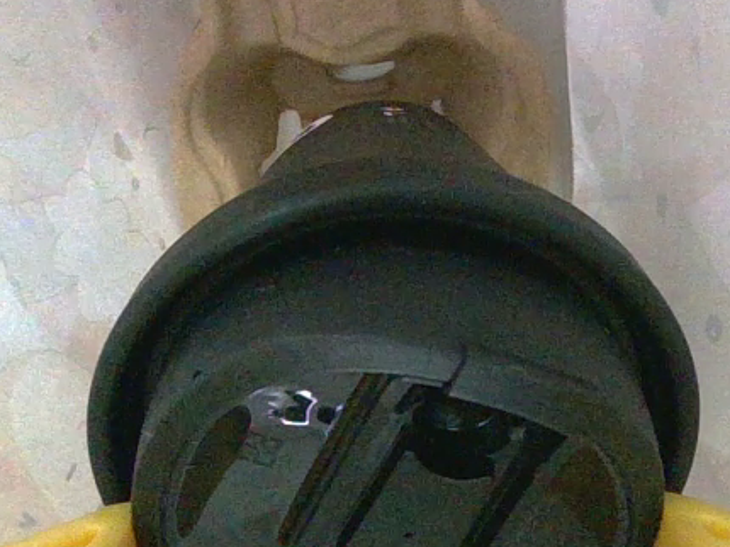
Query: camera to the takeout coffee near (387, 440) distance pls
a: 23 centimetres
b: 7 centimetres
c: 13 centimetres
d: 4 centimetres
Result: b
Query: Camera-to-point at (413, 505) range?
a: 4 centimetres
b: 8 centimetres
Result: b
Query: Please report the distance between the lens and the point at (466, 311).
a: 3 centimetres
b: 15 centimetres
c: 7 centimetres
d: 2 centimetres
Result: c
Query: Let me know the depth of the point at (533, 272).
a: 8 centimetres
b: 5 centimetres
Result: a
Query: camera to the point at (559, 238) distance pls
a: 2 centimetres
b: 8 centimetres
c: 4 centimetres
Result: b
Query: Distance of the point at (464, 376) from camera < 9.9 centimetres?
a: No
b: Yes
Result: b
